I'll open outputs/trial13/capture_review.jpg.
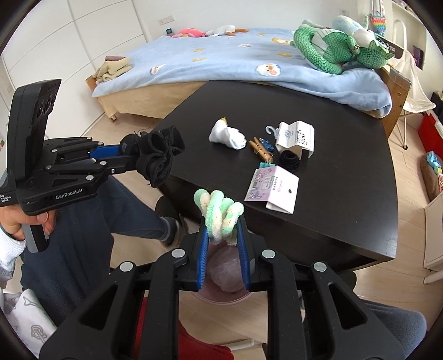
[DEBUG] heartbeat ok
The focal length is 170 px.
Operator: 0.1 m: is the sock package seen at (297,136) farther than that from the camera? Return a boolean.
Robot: true
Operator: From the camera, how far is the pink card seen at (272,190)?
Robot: 0.232 m or so.
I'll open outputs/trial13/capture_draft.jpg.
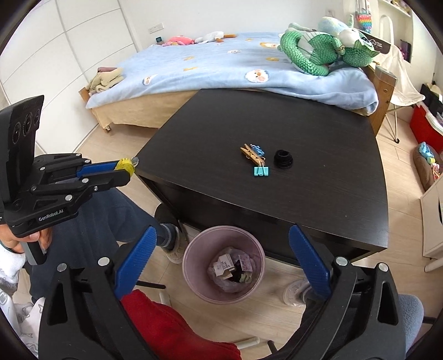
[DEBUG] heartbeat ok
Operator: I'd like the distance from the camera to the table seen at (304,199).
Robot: I'd estimate 0.257 m.
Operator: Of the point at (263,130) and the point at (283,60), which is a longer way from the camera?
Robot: The point at (283,60) lies farther out.
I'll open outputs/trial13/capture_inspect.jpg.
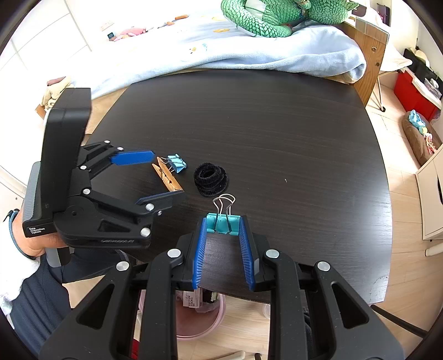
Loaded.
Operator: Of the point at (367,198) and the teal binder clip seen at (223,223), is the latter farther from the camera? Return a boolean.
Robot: false
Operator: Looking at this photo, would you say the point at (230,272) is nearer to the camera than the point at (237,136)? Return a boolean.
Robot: true
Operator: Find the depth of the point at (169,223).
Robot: It's roughly 0.184 m from the lens.
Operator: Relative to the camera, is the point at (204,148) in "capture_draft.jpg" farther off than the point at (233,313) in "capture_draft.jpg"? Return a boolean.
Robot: false
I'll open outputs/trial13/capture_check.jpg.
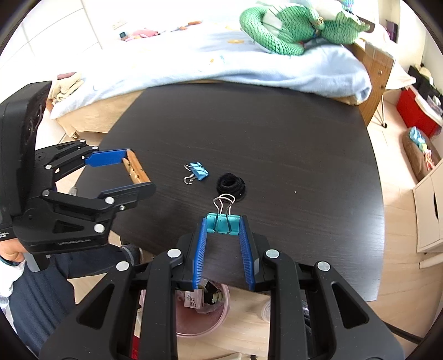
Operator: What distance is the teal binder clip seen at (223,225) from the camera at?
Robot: Roughly 0.124 m.
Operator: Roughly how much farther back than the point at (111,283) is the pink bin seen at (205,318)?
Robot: My estimate is 0.322 m.
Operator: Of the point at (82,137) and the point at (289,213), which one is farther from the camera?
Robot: The point at (82,137).
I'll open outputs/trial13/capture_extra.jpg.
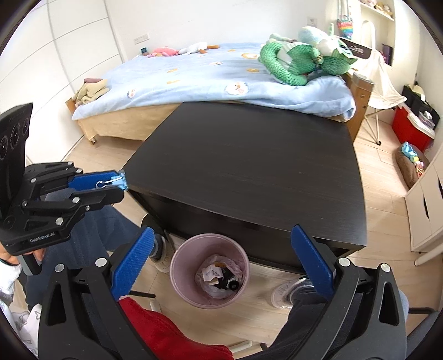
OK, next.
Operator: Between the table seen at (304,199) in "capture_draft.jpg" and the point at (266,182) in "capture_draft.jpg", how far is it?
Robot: Looks like 0.075 m.
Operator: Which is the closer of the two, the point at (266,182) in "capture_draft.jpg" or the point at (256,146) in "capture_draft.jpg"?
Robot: The point at (266,182) in "capture_draft.jpg" is the nearer one.
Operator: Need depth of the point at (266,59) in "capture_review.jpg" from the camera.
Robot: Maybe 0.539 m.
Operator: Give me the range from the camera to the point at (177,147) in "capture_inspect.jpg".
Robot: I'd estimate 0.236 m.
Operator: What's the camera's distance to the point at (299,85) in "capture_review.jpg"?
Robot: Roughly 0.408 m.
